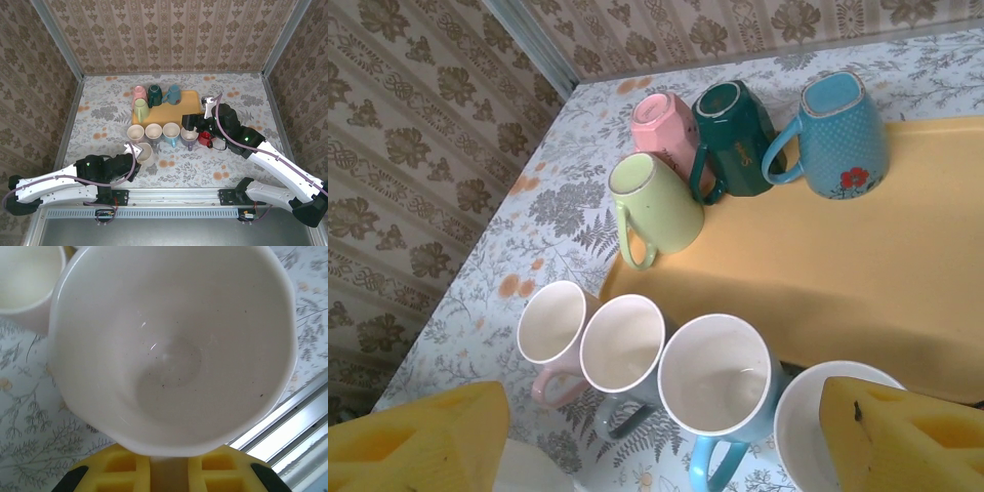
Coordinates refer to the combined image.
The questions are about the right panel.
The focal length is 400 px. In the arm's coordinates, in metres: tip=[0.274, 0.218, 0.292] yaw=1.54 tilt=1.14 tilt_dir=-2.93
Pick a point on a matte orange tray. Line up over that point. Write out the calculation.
Matte orange tray: pixel (902, 267)
Spot straight below the gripper: (837, 491)
Error right in the image ≈ 0.098 m
Error up in the image ≈ 0.161 m
Image right, in the arm's axes = (cos(yaw), sin(yaw)) = (cos(1.54), sin(1.54)) = (0.031, 1.000)
Image up, in the arm's axes = (-sin(yaw), cos(yaw)) = (-1.000, 0.031)
Move = error right × image right + error up × image up = 0.098 × (0.031, 1.000) + 0.161 × (-1.000, 0.031) = (-0.158, 0.103) m
Goal = tip + move = (0.274, 0.218) + (-0.158, 0.103) = (0.116, 0.321) m
Length of the move = √((-0.158)² + 0.103²) = 0.189 m
Lined up to begin with (within 0.02 m)? 0.189 ≥ 0.02, so no
